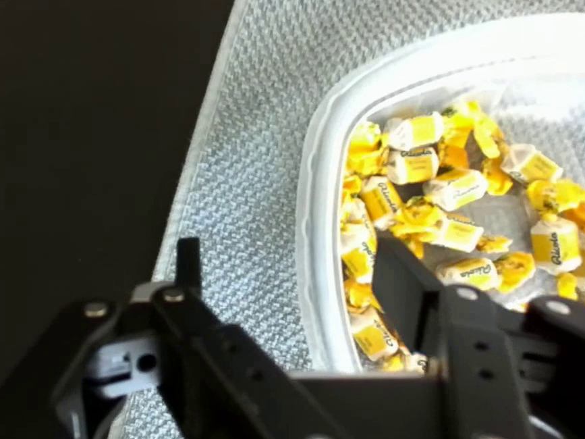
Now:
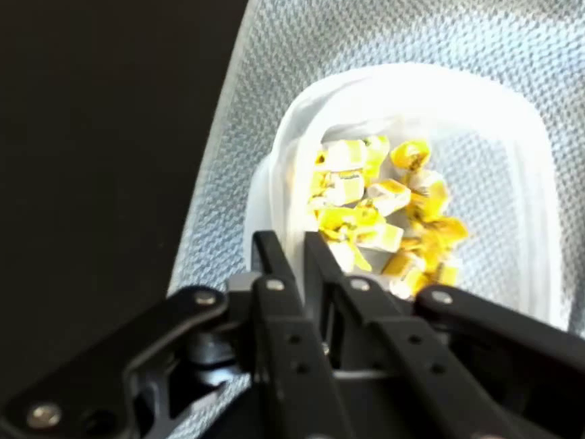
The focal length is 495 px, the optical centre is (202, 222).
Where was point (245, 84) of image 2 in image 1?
[228, 102]
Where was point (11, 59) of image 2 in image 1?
out of view
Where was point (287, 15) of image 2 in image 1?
[278, 23]
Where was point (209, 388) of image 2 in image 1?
on the gripper
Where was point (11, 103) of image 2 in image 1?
out of view
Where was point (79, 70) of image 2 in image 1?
[35, 85]
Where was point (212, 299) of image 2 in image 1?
on the gripper
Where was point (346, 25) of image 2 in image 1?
[347, 33]
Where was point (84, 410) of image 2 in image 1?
on the gripper
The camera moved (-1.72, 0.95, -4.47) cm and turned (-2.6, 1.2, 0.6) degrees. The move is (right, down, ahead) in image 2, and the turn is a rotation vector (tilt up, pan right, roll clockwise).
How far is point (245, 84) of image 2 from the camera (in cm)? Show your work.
In image 1: (228, 102)
Lens distortion: small
With the camera's turn undone = (228, 102) rotated by (2.6, -1.2, -0.6) degrees = (216, 78)
Parallax in x = 216 - 245 = -29 px
Pixels from centre = 216 - 202 = 14 px
Depth = (focal length * move right - pixels from centre * move ahead) / parallax = (495 * (-1.72) - 14 * (-4.47)) / (-29) = (-851.4 - (-62.58)) / (-29) = -788.82 / (-29) = 27.2 cm
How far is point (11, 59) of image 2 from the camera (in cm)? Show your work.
In image 1: out of view, so can't triangulate
Depth by eye: about 28.2 cm
